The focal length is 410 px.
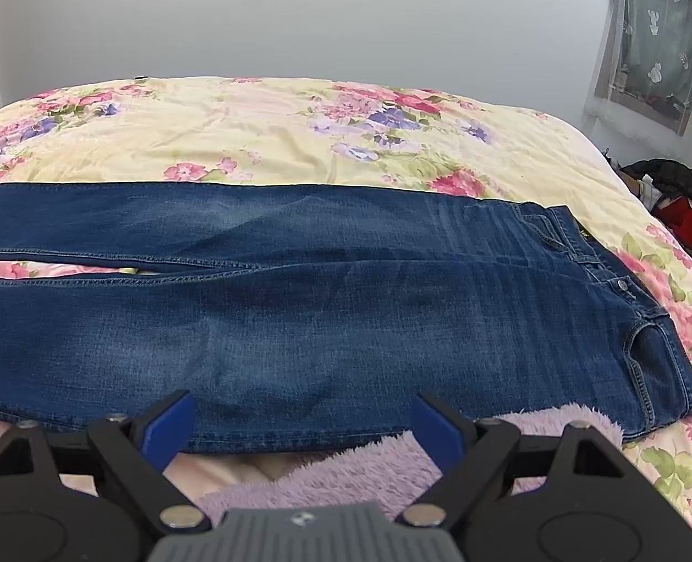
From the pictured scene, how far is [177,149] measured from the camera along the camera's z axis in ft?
2.029

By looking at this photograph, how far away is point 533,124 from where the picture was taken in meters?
0.891

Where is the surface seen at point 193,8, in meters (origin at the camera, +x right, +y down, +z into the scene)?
(-0.722, -1.385, 1.632)

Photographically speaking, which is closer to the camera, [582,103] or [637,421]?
[637,421]

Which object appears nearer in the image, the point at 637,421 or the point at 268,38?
the point at 637,421

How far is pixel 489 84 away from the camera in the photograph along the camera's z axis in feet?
6.066

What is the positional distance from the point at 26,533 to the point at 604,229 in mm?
716

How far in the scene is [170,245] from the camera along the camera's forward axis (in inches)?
17.15

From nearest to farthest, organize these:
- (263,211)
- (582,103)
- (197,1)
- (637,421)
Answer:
(637,421) < (263,211) < (197,1) < (582,103)

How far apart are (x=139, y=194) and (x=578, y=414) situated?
22.31 inches

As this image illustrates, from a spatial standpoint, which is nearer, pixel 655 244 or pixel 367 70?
pixel 655 244

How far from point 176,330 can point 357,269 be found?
0.174m

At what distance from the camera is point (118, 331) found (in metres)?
0.330

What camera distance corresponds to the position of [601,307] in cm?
37.4

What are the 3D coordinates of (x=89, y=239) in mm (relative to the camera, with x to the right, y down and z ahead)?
(-314, -55, 436)

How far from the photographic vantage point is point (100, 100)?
0.827 metres

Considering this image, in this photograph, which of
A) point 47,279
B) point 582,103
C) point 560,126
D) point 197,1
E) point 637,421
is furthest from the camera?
point 582,103

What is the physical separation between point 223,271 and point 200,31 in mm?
1923

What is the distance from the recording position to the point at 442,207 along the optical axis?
55.3 cm

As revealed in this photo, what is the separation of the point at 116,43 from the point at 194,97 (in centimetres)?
154.1

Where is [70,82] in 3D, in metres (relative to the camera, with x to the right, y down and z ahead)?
(-1.622, -1.241, 1.863)

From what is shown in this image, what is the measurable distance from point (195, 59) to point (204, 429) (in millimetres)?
2089

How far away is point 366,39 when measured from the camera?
173.7 centimetres
